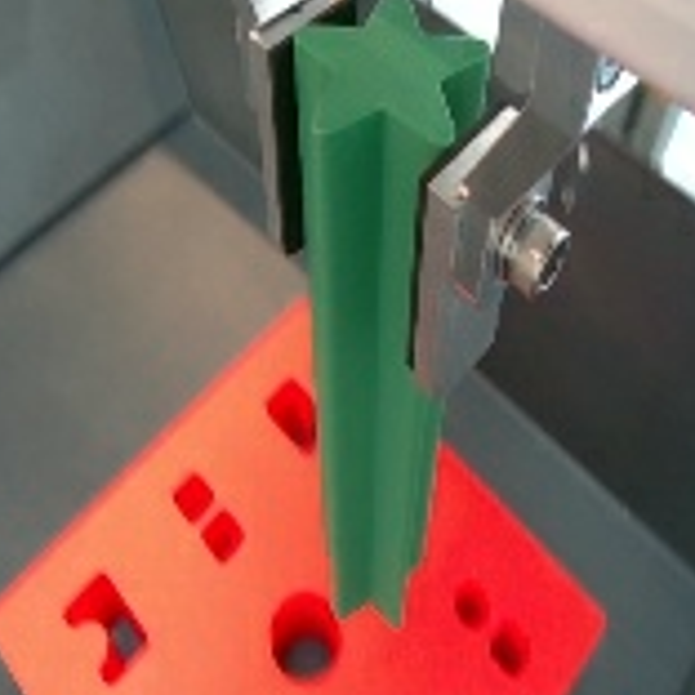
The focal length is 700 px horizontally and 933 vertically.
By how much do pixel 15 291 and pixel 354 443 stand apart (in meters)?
0.41

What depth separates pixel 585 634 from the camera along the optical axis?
1.165 ft

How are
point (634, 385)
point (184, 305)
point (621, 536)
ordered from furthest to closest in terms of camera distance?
point (184, 305) → point (621, 536) → point (634, 385)

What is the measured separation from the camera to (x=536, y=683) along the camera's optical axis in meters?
0.34

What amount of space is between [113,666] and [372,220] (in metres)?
0.28

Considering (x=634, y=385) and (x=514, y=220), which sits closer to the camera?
(x=514, y=220)

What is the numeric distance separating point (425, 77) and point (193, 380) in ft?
1.23

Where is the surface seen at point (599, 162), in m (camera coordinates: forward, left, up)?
(0.367, -0.131, 0.072)

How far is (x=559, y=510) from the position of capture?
0.44 m

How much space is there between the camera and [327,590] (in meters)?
0.36

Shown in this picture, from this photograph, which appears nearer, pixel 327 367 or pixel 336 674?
pixel 327 367

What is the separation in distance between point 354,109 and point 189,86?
505 mm

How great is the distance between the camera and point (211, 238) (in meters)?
0.54

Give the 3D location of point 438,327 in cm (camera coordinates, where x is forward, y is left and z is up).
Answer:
(12.1, -1.6, 0.2)

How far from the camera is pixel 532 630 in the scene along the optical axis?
0.35 meters

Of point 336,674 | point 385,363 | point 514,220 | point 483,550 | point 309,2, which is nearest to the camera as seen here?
point 514,220

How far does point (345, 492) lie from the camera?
18.1cm

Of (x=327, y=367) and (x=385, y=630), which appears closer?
(x=327, y=367)

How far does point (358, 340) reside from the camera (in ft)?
0.49

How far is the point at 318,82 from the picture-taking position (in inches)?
4.97

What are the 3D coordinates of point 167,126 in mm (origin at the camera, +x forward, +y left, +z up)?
(589, 150, 137)

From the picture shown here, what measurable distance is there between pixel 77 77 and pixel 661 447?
465mm

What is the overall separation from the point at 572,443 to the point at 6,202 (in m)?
0.42
